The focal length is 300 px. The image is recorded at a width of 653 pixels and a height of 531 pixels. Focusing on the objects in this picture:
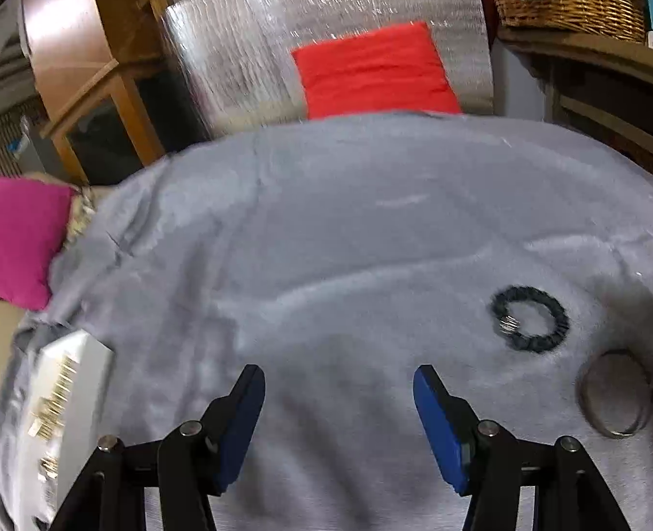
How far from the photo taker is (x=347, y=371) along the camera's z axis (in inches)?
7.48

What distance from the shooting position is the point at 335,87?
2.284 ft

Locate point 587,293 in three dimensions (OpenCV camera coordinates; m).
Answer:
(0.206, 0.016, 0.167)

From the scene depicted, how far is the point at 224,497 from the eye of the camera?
135 millimetres

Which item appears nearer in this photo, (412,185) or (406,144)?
(412,185)

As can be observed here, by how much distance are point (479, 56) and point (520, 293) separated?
922mm

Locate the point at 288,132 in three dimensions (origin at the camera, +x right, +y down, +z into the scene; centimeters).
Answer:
(-8.1, -28.3, 58.3)

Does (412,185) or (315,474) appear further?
(412,185)

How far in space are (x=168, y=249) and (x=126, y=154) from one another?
0.630 meters

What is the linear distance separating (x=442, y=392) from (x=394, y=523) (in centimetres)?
9.0

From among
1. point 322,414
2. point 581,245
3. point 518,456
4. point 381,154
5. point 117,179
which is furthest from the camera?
point 117,179

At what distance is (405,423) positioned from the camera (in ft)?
0.495

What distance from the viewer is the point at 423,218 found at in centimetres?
29.4

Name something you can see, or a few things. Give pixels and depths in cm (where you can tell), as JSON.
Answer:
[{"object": "bangle", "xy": [613, 394]}, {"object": "silver foil panel", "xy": [250, 58], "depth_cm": 76.6}]

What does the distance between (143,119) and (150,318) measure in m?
0.737

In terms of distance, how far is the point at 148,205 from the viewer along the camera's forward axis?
1.722ft

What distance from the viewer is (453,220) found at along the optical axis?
10.88 inches

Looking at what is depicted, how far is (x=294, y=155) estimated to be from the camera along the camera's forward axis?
535 millimetres
